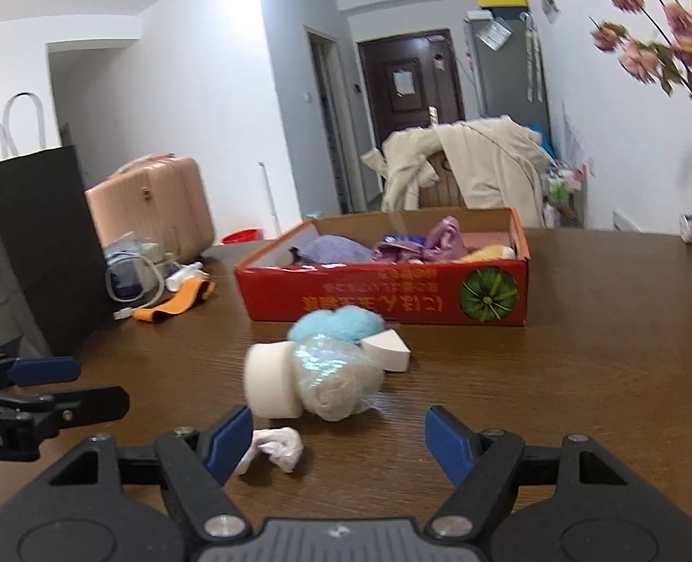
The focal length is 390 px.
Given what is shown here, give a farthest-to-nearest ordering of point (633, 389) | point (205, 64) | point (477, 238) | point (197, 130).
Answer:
point (197, 130) > point (205, 64) > point (477, 238) > point (633, 389)

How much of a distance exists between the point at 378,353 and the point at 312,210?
3040mm

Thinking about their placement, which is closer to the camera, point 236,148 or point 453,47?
point 236,148

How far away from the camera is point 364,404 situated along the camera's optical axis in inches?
10.99

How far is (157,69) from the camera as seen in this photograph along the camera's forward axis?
2.876 meters

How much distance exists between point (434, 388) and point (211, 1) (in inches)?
137.51

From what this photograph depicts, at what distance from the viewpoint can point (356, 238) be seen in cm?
62.5

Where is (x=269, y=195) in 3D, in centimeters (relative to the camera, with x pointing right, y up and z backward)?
(-62.5, 70.6, -308.3)

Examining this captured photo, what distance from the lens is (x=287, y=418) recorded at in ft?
0.899

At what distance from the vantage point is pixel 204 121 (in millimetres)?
2968

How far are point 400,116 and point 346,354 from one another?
15.904 feet

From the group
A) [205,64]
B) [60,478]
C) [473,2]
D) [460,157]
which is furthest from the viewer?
[473,2]

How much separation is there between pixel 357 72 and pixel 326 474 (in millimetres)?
5010

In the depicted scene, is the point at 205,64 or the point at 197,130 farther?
the point at 197,130

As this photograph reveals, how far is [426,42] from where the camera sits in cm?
403.7

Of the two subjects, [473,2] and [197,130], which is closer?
[197,130]

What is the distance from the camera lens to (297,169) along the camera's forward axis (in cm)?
304.0

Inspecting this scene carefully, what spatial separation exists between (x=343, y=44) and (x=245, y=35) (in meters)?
1.900

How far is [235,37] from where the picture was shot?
2569 millimetres

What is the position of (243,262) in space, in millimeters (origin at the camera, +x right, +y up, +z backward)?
(-127, 24, -466)

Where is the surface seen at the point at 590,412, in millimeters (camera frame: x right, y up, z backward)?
(182, -92, -232)

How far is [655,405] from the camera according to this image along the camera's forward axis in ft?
0.706

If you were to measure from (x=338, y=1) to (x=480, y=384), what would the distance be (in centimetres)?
506.3
